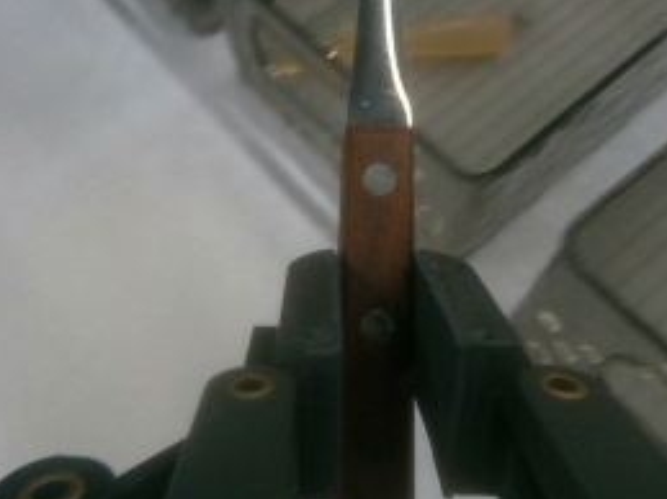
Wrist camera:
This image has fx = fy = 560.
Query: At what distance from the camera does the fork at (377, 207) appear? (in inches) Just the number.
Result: 3.4
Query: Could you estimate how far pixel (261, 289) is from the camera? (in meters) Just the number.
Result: 0.235
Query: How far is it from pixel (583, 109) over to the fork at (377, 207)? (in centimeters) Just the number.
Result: 12.3
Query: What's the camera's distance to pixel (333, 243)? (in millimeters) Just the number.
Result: 243
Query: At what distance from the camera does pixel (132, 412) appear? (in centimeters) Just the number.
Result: 21.6
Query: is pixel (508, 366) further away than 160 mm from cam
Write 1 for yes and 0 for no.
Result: 0
